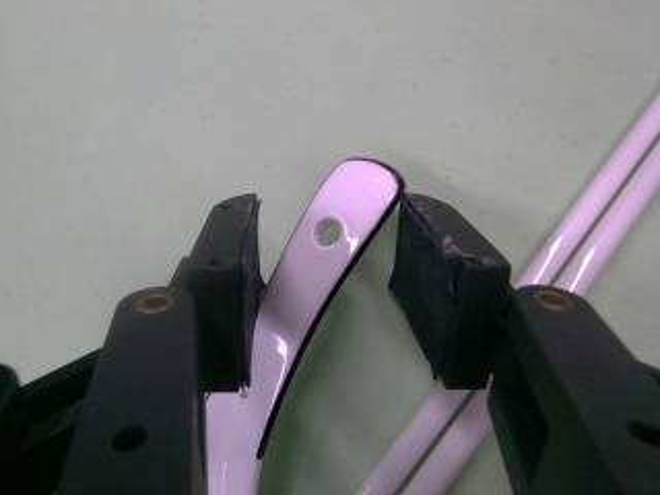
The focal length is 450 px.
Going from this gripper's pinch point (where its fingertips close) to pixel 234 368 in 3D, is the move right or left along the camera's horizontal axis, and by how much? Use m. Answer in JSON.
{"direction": "left", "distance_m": 0.019}

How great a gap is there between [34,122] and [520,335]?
0.616ft

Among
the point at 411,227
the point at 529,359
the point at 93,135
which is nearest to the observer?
the point at 529,359

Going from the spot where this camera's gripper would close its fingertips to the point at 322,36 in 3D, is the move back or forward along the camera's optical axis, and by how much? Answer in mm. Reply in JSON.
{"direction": "forward", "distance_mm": 19}

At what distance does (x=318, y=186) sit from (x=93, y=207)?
3.20 inches

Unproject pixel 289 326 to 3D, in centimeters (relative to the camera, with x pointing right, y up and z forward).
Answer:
(-1.0, -1.9, 10.9)

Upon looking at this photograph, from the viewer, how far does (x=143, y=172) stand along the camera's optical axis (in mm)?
143

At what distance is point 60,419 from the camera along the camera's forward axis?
6.1 cm

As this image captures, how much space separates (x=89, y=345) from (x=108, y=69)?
0.333 feet

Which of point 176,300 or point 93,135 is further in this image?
point 93,135

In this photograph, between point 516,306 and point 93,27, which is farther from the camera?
point 93,27

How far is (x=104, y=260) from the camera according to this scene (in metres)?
0.139

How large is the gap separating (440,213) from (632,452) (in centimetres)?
5.0

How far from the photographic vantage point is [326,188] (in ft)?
0.381

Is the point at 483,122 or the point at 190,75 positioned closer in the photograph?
the point at 483,122

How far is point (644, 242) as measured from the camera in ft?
0.305

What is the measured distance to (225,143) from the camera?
0.440 ft

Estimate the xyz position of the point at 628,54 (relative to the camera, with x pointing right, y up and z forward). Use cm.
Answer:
(6.6, 4.3, 10.3)

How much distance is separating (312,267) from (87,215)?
0.285ft

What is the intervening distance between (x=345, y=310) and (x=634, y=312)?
0.193 feet

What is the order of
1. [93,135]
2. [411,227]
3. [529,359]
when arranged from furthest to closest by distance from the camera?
[93,135] > [411,227] > [529,359]

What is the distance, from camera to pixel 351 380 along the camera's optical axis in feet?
0.344

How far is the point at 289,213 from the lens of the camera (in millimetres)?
121

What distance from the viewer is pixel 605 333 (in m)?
0.067

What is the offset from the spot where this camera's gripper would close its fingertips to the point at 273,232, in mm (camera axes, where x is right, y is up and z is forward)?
(-18, 11, 9)

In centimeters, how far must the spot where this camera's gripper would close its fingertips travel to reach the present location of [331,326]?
1.3

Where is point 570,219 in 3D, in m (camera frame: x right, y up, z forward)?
(0.051, 0.006, 0.098)
